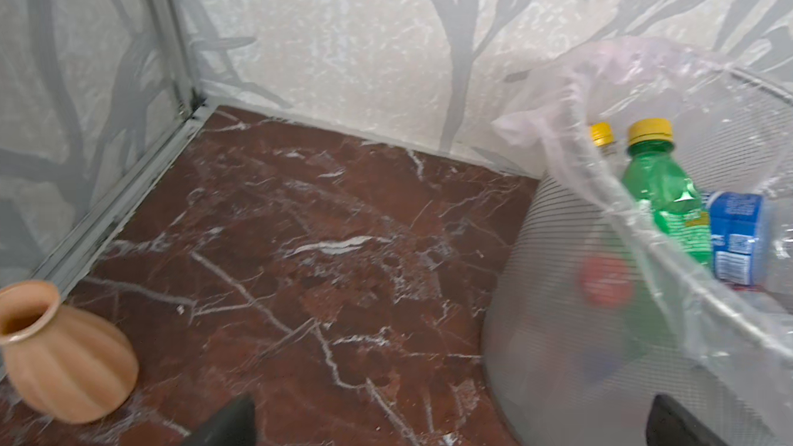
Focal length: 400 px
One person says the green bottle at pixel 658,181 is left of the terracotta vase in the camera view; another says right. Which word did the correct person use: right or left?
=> right
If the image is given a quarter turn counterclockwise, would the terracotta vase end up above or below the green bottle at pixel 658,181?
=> below
